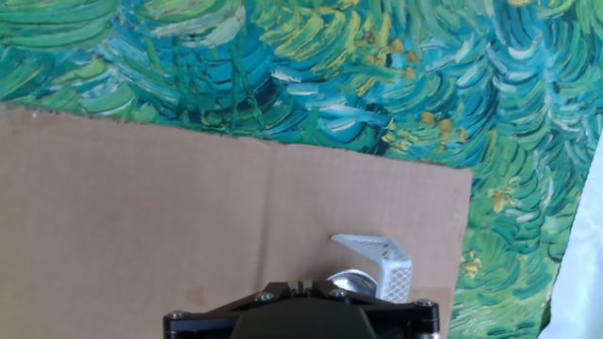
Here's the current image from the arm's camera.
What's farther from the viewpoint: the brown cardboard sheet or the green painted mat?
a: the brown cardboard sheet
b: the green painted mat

b

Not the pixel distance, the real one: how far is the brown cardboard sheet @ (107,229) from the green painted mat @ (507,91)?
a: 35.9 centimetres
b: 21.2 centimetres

a

